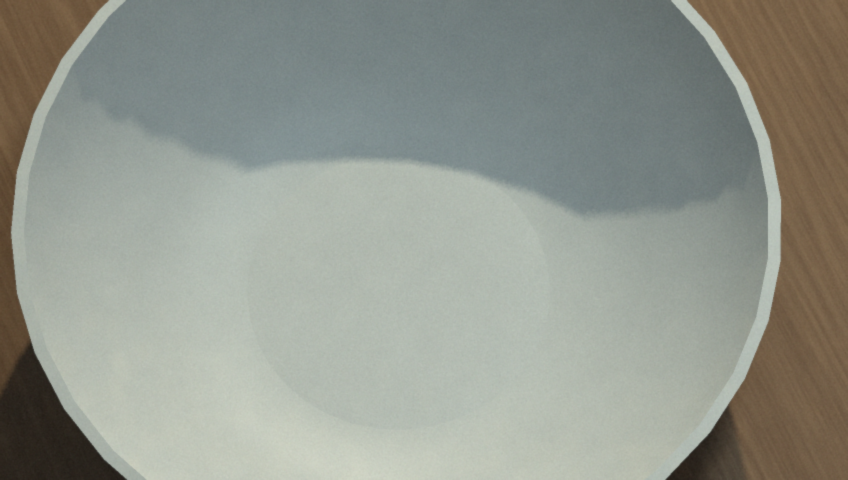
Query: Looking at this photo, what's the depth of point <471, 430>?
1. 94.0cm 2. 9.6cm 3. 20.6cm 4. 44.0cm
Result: 1.
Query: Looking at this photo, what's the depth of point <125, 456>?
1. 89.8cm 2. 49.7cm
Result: 1.
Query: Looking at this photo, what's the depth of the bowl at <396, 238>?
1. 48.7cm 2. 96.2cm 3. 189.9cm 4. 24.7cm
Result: 2.
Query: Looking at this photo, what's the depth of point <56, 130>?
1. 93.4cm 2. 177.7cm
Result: 1.
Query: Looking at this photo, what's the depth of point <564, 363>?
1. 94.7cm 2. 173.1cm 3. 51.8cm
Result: 1.
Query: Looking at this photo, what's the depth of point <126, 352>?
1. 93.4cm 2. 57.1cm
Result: 1.
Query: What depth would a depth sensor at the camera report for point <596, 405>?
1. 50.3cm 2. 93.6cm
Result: 2.
